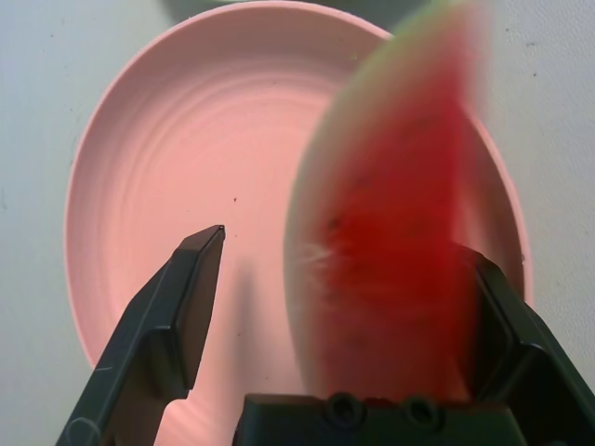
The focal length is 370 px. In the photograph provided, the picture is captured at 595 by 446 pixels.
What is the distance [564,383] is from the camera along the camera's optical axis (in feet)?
0.225

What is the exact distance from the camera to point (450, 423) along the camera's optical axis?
0.056m

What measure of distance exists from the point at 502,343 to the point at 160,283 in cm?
8.1

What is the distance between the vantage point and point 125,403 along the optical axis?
2.78 inches

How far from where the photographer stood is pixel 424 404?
5.8 centimetres

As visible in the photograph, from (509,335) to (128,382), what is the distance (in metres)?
0.078

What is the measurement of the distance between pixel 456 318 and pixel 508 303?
0.045 ft

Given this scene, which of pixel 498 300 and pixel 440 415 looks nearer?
pixel 440 415

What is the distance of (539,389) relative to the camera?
7.4 cm

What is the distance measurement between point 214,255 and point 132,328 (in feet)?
0.127

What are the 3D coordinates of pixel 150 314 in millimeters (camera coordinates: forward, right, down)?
(84, -34, 21)

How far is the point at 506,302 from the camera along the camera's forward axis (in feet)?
0.274

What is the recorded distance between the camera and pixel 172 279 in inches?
3.73

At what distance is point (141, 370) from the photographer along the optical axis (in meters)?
0.078

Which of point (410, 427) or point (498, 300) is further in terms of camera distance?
point (498, 300)

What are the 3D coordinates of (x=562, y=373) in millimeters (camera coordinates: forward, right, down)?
(70, 51, 28)

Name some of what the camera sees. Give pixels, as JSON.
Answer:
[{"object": "wedge", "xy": [391, 233]}]
